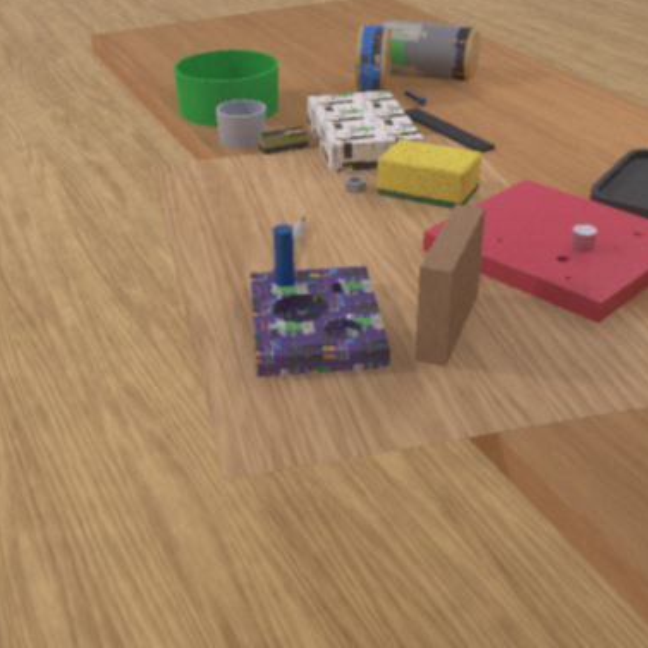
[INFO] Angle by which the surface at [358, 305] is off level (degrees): 0
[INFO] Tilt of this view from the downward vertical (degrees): 57
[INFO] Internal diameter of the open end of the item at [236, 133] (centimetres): 4.9
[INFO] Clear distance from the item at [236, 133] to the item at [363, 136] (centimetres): 5.3
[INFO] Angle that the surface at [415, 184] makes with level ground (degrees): 89
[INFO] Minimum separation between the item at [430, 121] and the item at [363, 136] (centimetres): 1.7
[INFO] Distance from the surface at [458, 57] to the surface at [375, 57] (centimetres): 12.6
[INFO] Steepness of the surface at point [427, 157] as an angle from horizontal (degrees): 1
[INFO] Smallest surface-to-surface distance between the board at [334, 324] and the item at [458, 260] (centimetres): 1.9
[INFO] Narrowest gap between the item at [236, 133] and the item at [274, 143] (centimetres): 1.0
